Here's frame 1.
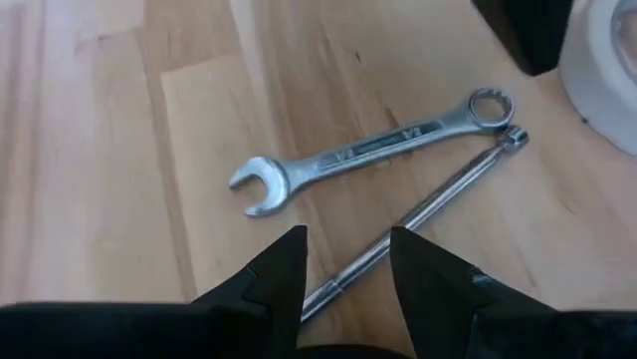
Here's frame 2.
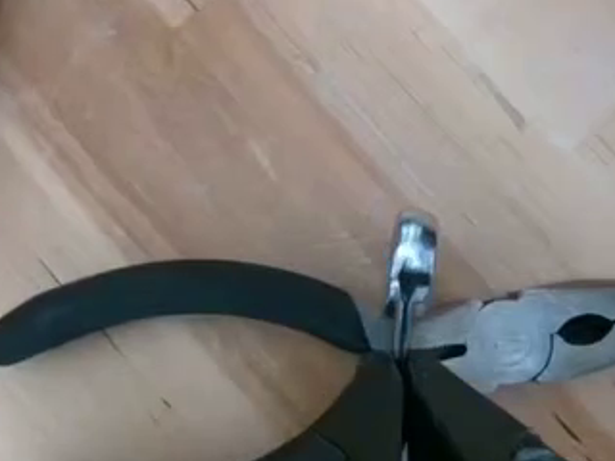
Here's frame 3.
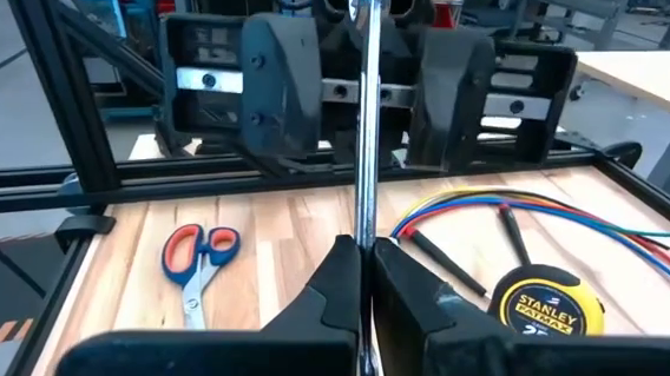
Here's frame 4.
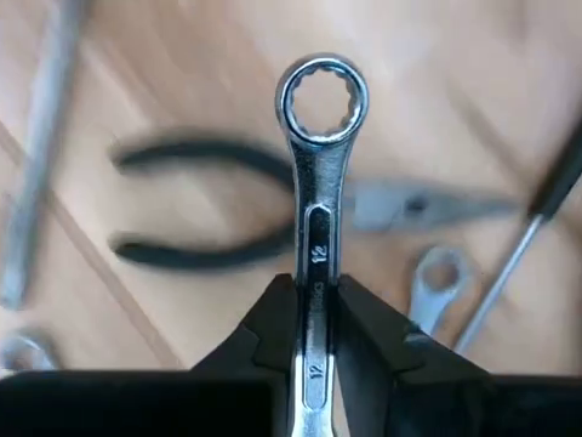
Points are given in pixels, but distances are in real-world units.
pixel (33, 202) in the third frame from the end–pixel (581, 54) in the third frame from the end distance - 119 millimetres.
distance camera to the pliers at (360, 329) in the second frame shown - 118 millimetres.
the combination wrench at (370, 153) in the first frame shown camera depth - 144 millimetres.
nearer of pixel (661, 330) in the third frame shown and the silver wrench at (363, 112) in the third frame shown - The silver wrench at (363, 112) in the third frame shown.
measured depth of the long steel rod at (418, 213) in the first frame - 135 millimetres.
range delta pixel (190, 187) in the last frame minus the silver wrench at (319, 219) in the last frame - 67 millimetres.
